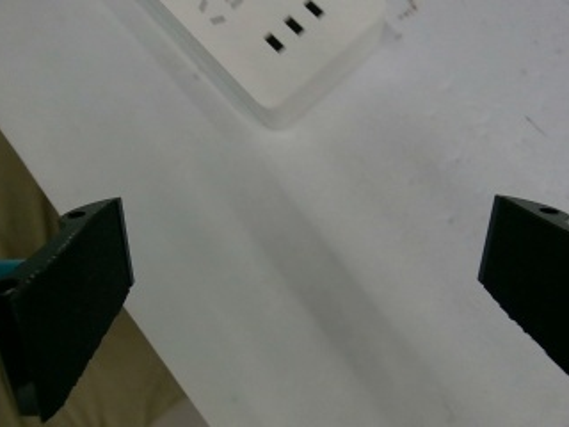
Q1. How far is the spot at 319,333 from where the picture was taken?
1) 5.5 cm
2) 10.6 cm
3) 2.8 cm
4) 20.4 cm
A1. 4)

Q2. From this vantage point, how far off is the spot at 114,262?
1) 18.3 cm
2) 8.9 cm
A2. 2)

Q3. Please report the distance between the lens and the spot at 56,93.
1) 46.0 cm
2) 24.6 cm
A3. 2)

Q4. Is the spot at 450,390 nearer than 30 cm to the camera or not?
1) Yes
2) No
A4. 1)

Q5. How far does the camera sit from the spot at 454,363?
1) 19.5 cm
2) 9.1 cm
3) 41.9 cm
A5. 1)

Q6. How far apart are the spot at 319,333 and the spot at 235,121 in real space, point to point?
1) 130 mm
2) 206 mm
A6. 1)

